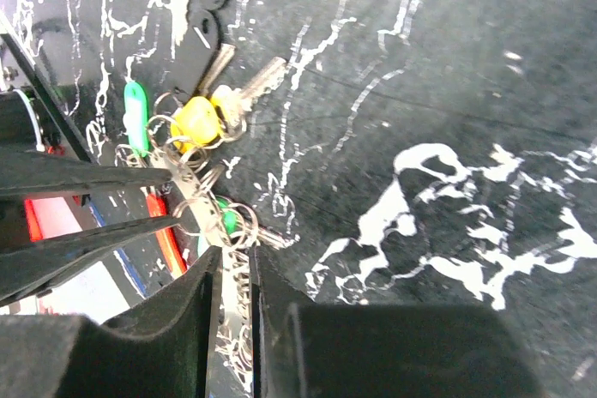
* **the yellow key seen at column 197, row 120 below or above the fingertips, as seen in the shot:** above
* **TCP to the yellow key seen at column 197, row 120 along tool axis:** 0.075 m
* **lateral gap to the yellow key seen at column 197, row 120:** left by 0.019 m
